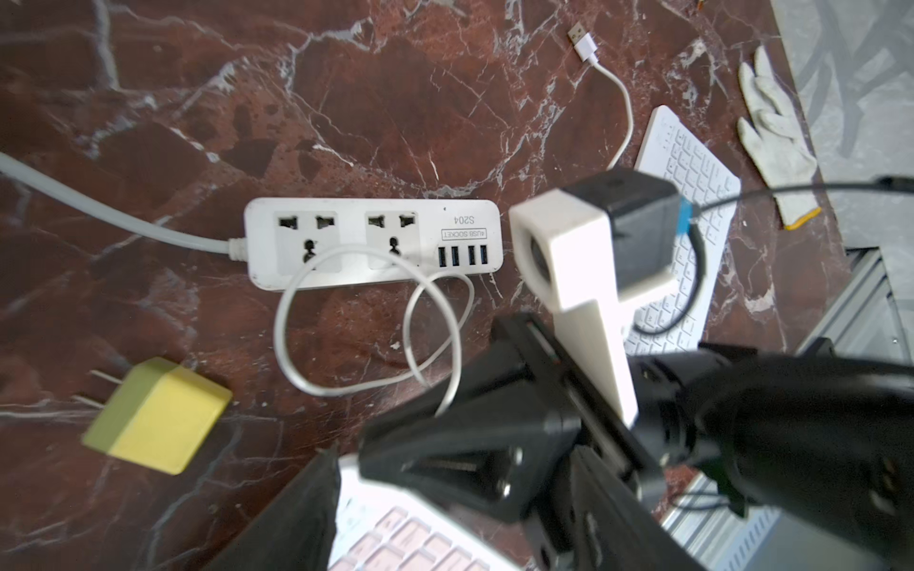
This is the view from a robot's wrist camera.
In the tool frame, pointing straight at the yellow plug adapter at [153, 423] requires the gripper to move down.
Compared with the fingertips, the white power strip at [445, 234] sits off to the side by 0.6 cm to the left.
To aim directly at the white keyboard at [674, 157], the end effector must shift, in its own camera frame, up.
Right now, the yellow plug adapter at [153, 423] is 16.7 cm from the gripper tips.
